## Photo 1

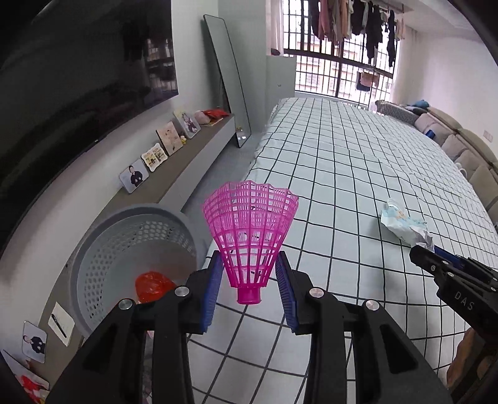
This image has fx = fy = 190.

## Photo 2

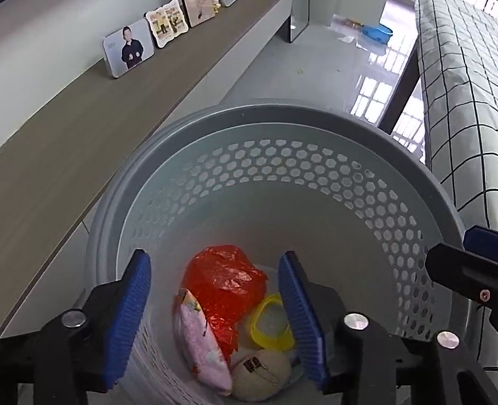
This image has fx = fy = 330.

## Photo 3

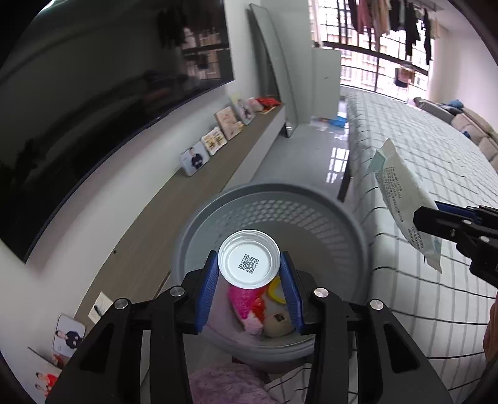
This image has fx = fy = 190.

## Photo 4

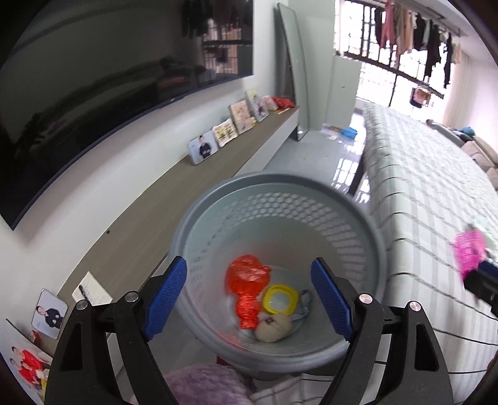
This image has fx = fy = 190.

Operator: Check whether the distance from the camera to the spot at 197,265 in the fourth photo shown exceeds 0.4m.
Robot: nope
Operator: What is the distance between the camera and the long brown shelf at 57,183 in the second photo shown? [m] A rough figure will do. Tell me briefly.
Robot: Looks like 0.56m.
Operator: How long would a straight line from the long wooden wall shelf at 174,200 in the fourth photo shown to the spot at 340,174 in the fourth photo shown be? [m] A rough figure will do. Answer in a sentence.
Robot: That's roughly 1.36m.
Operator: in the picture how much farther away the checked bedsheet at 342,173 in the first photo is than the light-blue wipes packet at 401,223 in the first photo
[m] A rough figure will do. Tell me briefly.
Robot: Around 0.14m, I think.
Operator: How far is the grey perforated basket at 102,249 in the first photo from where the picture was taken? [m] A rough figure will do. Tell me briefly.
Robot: 0.29m, roughly.
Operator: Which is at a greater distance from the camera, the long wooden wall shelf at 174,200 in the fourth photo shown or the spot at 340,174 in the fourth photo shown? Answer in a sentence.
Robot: The spot at 340,174 in the fourth photo shown is further away.
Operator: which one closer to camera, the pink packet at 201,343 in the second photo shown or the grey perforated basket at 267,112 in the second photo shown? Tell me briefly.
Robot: Looks like the grey perforated basket.
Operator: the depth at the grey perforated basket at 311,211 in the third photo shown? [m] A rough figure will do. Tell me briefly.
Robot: Depth: 0.31m.
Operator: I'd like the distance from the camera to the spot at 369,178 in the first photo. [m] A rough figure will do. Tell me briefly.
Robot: Around 0.33m.
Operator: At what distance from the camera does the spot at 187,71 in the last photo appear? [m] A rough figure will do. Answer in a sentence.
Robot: It's 0.60m away.
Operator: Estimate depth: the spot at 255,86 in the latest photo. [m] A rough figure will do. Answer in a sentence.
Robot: I'd estimate 1.27m.
